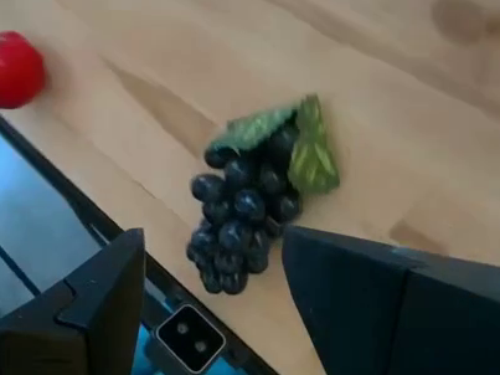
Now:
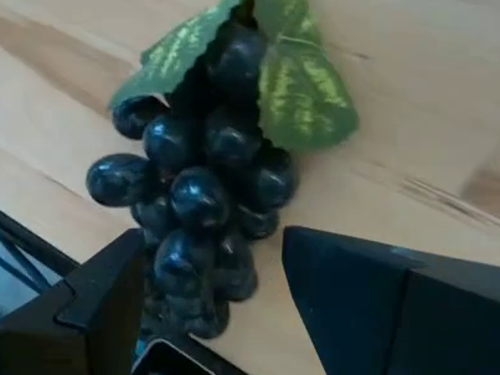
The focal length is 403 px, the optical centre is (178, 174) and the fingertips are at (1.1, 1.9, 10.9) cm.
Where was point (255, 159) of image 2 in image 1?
[282, 191]
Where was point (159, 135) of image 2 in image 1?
[235, 169]
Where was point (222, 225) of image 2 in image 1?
[259, 222]
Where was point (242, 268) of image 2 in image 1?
[262, 252]
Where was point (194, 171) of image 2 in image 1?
[249, 191]
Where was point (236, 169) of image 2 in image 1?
[270, 194]
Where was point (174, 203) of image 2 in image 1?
[236, 205]
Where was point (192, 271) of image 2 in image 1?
[239, 239]
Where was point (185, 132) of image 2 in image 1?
[248, 169]
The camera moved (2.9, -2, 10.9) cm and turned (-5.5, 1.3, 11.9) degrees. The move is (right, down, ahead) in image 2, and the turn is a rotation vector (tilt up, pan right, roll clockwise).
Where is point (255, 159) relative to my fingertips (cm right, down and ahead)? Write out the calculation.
Match in image 1: (282, 191)
Lens distortion: small
Without the rotation = (282, 191) rotated by (5.5, -1.3, -11.9) degrees = (270, 132)
Disparity in y = 132 − 159 = -27 px
Pixels from centre = 132 − 174 = -42 px
Depth = (focal length × move down − pixels from centre × move ahead) ÷ disparity = (403 × (-2) − (-42) × 10.9) ÷ (-27) = (-806 − (-457.8)) ÷ (-27) = -348.2 ÷ (-27) = 12.9 cm
Right of the camera = (x − centre x) × depth ÷ focal length = (255 − 178) × 12.9 ÷ 403 = 2.5 cm
Down from the camera = (y − centre y) × depth ÷ focal length = (159 − 174) × 12.9 ÷ 403 = -0.5 cm
Offset = (right, down, depth) − fingertips = (2.5, -0.5, 12.9) − (1.1, 1.9, 10.9) = (1.4, -2.4, 2.0) cm
Between the fingers? no
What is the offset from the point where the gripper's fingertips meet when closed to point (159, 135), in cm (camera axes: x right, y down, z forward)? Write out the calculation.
Match in image 1: (235, 169)
Lens distortion: small
Without the rotation = (235, 169) rotated by (5.5, -1.3, -11.9) degrees = (220, 120)
Disparity in x = 220 − 159 = 61 px
Pixels from centre = 220 − 178 = 42 px
Depth = (focal length × move right − pixels from centre × move ahead) ÷ disparity = (403 × 2.9 − 42 × 10.9) ÷ 61 = (1168.7 − 457.8) ÷ 61 = 710.9 ÷ 61 = 11.7 cm
Right of the camera = (x − centre x) × depth ÷ focal length = (159 − 178) × 11.7 ÷ 403 = -0.6 cm
Down from the camera = (y − centre y) × depth ÷ focal length = (135 − 174) × 11.7 ÷ 403 = -1.1 cm
Offset = (right, down, depth) − fingertips = (-0.6, -1.1, 11.7) − (1.1, 1.9, 10.9) = (-1.7, -3.0, 0.8) cm
Between the fingers? no
